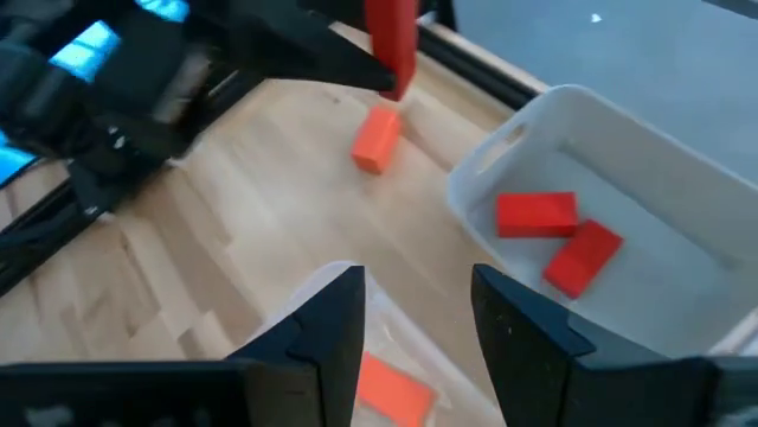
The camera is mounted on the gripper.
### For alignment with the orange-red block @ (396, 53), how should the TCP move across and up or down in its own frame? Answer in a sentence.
It's 0.7 centimeters to the left and 6.2 centimeters up in the gripper's frame.

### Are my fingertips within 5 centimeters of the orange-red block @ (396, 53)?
no

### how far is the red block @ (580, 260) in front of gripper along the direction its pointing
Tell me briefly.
Still 17.6 centimeters.

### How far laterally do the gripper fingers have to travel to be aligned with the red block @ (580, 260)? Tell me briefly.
From here, 14.4 centimeters to the right.

